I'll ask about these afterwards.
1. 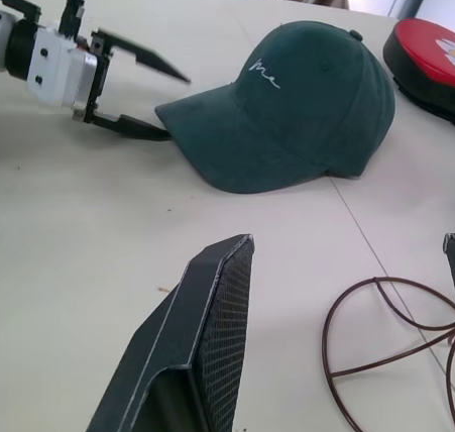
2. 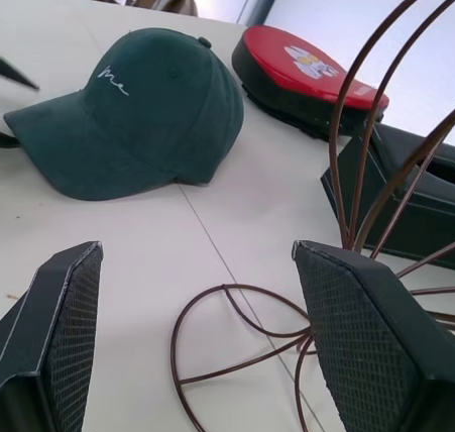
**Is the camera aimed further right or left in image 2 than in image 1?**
right

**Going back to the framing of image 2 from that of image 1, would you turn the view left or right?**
right

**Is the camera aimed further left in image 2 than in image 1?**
no

